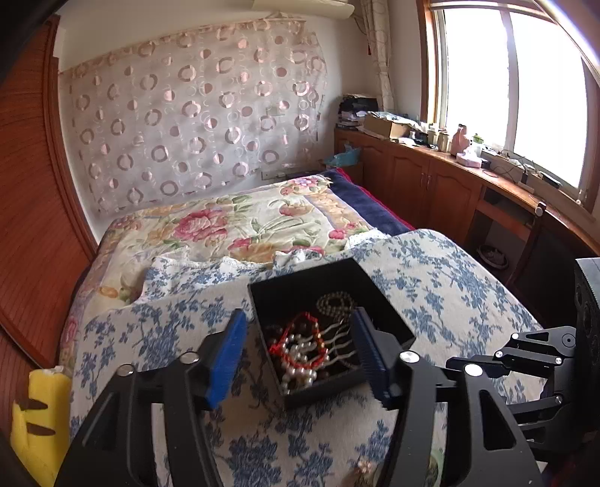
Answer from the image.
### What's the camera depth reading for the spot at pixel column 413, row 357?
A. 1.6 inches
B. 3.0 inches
B. 3.0 inches

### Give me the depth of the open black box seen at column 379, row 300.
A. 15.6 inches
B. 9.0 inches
B. 9.0 inches

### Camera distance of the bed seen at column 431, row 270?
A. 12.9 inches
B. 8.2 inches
A. 12.9 inches

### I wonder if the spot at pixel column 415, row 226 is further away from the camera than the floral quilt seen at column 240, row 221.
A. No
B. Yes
B. Yes

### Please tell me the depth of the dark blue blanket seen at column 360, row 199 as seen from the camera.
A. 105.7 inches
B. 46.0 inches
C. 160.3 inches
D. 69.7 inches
B. 46.0 inches

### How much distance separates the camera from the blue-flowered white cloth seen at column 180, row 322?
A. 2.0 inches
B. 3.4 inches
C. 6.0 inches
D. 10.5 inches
D. 10.5 inches

